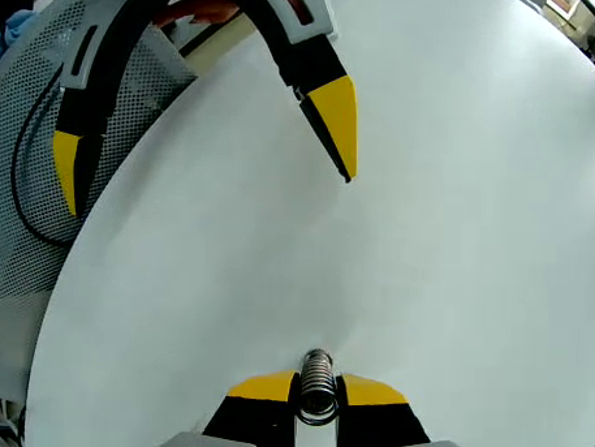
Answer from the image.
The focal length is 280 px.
The z-distance from the camera to the spot at (340,20) is 8.2 inches.
Of the spot at (192,172) and the spot at (475,269), nearest the camera position is the spot at (475,269).
Along the camera's viewing axis, the spot at (246,184) is 6.9 inches out.
The spot at (512,412) appears at a camera distance of 4.7 inches.
From the lens, the spot at (215,258) is about 6.5 inches away.
Measured from the camera, the spot at (496,412) is 4.8 inches away.
The Euclidean distance from the spot at (475,269) to the spot at (246,184) measures 6.2 inches.
